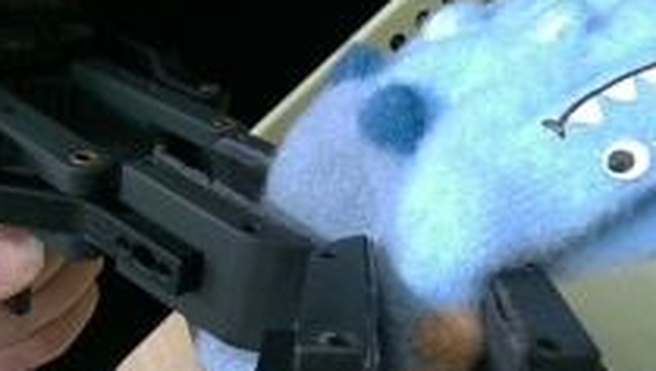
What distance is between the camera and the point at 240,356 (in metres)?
0.125

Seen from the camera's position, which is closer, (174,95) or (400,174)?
(400,174)

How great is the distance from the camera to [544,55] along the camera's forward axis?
0.098 metres

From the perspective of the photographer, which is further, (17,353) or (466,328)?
(17,353)

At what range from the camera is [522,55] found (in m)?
0.101

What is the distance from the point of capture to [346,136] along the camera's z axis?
0.420ft

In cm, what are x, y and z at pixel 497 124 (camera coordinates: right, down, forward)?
(2.4, -0.9, 9.7)

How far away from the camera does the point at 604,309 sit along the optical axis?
0.250 metres

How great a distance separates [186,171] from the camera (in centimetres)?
13.2

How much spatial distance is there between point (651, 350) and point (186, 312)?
0.178 meters

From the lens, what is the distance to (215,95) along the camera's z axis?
0.177m

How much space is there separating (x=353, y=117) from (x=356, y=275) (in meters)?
0.047

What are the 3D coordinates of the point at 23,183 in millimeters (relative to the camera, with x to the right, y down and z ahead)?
(-55, 0, 126)

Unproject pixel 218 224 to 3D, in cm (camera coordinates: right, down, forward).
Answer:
(-1.9, 0.7, 11.6)

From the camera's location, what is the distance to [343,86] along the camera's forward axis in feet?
0.437

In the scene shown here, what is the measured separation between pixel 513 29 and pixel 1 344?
0.168 m

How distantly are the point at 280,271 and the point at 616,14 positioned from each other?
65 millimetres

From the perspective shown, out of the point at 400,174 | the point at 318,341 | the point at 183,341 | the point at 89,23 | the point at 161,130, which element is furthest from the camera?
the point at 183,341

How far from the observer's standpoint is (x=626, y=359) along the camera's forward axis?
0.768 ft

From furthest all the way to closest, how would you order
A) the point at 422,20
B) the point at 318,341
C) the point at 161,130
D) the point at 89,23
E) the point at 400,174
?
the point at 422,20, the point at 89,23, the point at 161,130, the point at 400,174, the point at 318,341

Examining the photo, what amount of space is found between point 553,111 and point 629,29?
0.61 inches

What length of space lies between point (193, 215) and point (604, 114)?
0.069m

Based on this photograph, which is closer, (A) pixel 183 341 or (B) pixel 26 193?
(B) pixel 26 193
